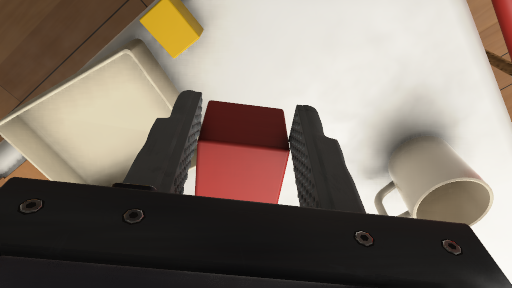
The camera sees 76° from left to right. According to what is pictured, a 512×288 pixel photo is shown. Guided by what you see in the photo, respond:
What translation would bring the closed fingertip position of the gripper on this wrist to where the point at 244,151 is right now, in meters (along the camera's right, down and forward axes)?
(-0.001, 0.018, -0.005)

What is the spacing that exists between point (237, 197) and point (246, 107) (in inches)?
2.04

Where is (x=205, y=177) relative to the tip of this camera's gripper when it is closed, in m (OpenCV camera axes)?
(-0.021, 0.031, 0.003)

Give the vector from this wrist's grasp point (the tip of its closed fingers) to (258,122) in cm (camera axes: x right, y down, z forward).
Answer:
(0.6, 0.2, 1.3)

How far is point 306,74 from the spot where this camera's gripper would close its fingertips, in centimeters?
25.0

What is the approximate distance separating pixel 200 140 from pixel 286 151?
41mm

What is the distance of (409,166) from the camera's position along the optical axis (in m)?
0.41

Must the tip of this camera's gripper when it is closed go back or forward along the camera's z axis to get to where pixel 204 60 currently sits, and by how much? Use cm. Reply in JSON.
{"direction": "forward", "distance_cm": 22.1}

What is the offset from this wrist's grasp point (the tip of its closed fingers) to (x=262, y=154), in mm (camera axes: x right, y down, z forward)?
(7, 19, -4)

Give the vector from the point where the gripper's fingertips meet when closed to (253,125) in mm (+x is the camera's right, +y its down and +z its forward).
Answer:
(3, 4, 9)

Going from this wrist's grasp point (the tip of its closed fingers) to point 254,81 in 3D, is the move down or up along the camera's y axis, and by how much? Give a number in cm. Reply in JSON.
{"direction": "up", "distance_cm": 6.2}

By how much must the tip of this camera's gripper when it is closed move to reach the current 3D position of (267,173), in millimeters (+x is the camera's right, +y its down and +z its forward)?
(10, 29, 2)

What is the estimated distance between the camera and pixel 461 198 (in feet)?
1.39

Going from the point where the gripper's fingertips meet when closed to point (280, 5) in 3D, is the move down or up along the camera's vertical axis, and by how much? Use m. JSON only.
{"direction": "up", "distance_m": 0.134}

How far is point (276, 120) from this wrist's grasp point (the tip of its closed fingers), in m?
0.02

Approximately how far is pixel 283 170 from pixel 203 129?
4.5 centimetres

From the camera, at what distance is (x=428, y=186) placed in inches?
14.63

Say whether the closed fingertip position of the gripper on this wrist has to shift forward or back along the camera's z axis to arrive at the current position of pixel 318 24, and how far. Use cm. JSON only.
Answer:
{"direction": "forward", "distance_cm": 20.0}

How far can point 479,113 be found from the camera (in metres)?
0.42

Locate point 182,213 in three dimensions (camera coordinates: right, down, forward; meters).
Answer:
(-0.016, 0.015, 0.072)
